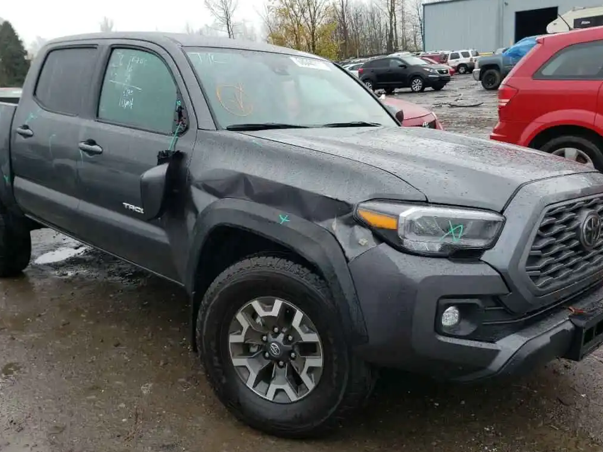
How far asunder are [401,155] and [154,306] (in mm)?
2433

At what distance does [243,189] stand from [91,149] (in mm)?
1307

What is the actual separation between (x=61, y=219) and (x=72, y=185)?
1.14ft

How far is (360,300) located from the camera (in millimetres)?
2217

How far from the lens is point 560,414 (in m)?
2.78

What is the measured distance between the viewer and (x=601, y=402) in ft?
9.43

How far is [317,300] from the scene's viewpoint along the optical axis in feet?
7.67

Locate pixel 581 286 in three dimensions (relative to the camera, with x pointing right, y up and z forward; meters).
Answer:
(1.19, -0.26, 2.51)

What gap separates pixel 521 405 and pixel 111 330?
2.57m

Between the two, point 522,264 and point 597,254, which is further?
point 597,254

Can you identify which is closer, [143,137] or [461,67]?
[143,137]

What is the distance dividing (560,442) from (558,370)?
67 centimetres

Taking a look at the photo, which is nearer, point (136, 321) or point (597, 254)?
point (597, 254)

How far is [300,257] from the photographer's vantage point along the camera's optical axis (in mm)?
2474

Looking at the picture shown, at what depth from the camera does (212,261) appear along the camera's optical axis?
289 cm

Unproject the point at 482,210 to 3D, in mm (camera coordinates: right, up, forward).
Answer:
(681, 57, 2230)

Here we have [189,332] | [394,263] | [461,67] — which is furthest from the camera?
[461,67]

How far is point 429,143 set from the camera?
9.66ft

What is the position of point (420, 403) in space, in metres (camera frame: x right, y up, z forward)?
(0.59, -0.88, 2.92)

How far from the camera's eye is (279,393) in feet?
8.62

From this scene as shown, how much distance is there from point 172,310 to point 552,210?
109 inches

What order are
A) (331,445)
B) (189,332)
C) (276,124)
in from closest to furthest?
(331,445)
(276,124)
(189,332)

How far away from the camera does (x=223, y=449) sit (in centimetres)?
261
